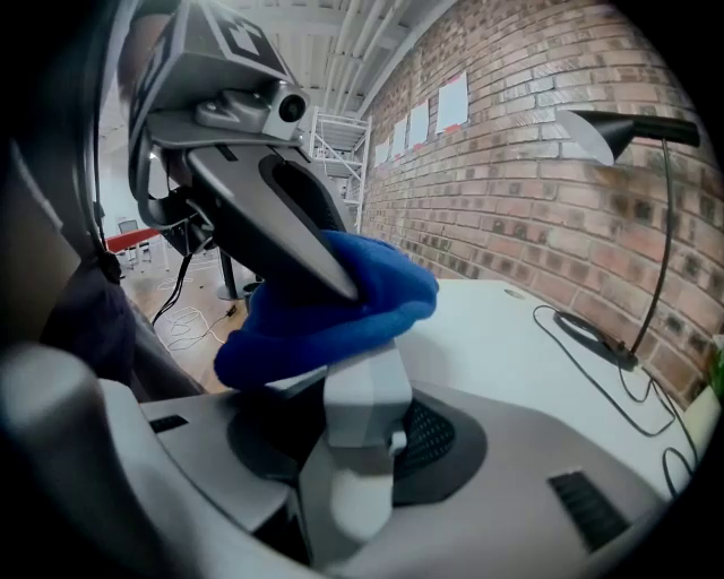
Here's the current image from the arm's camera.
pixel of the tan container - No tan container visible.
